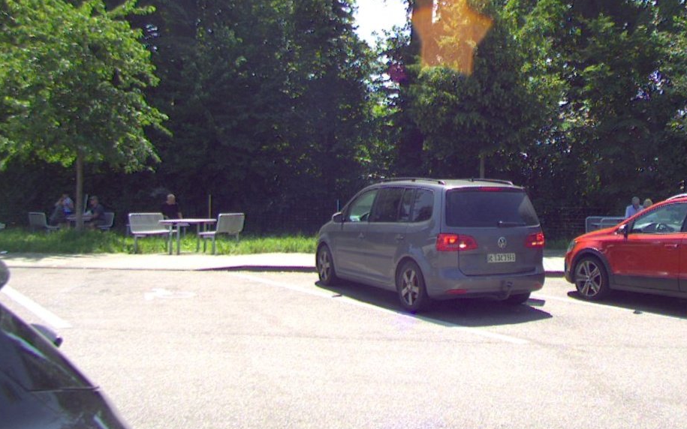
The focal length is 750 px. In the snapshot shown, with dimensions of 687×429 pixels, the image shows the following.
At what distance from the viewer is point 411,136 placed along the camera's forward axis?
25588 mm

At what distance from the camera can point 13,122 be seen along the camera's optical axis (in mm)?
17544

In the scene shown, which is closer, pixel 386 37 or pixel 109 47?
pixel 109 47

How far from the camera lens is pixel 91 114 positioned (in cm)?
1805

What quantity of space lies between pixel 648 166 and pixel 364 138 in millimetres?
9974

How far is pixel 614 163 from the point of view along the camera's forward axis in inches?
942

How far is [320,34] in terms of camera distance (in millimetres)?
26472

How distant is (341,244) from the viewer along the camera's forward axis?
11068 millimetres

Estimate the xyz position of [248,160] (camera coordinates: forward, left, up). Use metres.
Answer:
(28.70, 3.59, 2.02)

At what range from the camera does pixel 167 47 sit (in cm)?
2732

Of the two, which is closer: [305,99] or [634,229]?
[634,229]

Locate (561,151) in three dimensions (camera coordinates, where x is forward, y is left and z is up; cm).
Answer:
(2468, -739, 205)

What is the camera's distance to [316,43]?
26211 mm

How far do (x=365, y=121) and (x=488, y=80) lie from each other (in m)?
9.85

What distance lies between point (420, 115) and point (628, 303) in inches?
390

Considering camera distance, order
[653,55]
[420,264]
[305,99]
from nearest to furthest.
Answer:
[420,264]
[653,55]
[305,99]

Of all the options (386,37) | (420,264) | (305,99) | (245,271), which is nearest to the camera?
(420,264)

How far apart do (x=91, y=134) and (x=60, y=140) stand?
0.97 meters

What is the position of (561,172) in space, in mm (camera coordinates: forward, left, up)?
(25246, -7538, 1381)

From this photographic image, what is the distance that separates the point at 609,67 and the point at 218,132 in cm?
1423

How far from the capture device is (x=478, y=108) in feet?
58.8

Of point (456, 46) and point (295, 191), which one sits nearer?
point (456, 46)

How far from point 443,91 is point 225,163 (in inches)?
438
